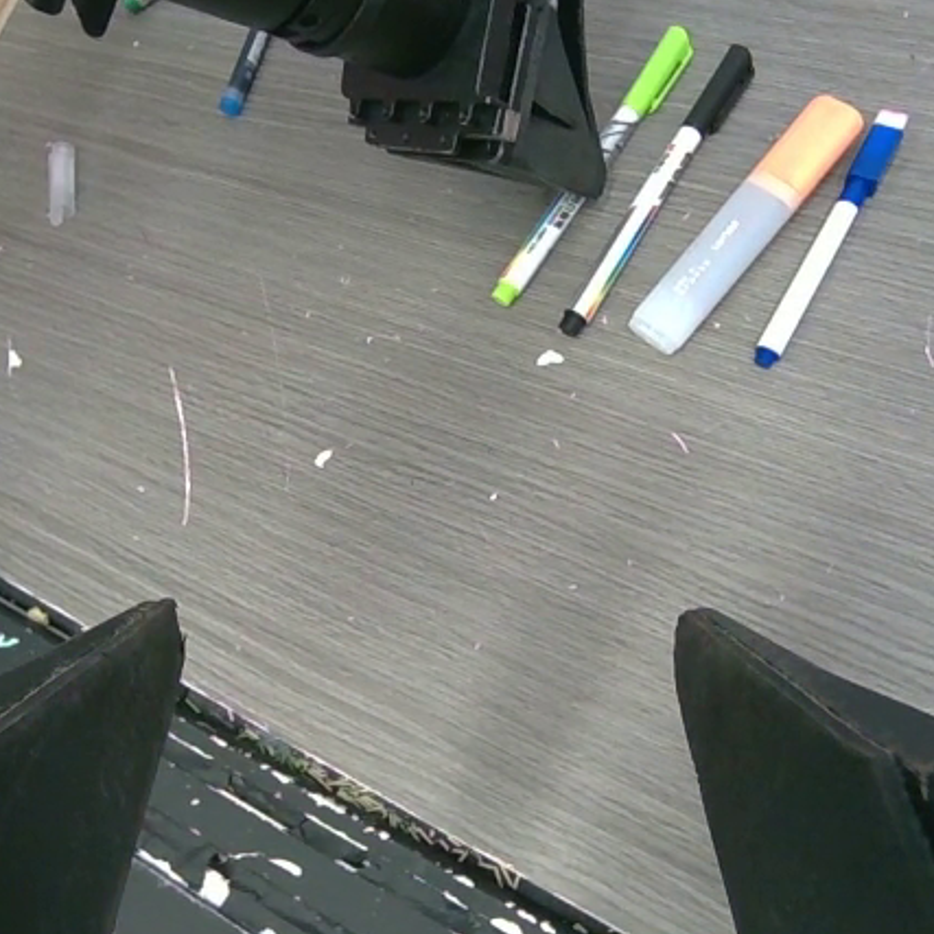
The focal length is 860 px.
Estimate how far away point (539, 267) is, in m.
0.369
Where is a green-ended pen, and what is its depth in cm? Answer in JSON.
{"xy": [670, 62], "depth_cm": 36.3}
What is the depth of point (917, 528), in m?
0.305
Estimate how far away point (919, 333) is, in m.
0.319
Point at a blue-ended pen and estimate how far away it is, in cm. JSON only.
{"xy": [878, 149], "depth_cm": 32.5}
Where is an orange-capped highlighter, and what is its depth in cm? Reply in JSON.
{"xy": [830, 123], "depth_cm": 32.8}
